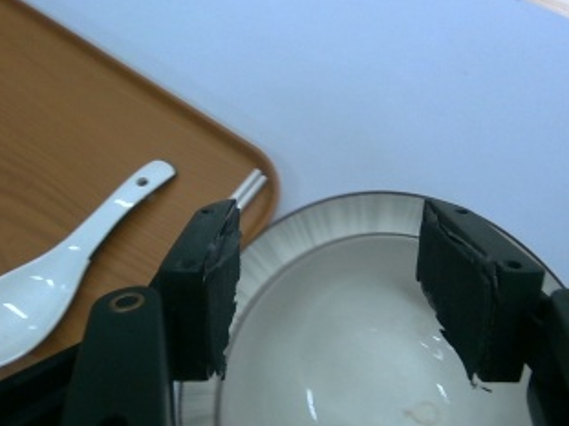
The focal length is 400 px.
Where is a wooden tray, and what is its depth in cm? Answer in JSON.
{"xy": [39, 121], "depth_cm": 25.3}
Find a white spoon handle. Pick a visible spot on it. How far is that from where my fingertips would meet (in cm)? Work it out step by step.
Where the fingertips would meet: pixel (327, 231), depth ~ 11.2 cm
White spoon handle: pixel (85, 240), depth ~ 20.7 cm
Forward = object depth - fingertip depth = 20.7 - 11.2 = 9.5 cm
Right of the fingertips ~ -11.9 cm
Down from the fingertips ~ 1.1 cm
Straight-line distance = sqrt(forward**2 + right**2 + down**2) = sqrt(9.5**2 + (-11.9)**2 + 1.1**2) = 15.3 cm
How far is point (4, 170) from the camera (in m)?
0.24
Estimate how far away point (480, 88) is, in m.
0.26
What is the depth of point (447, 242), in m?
0.09
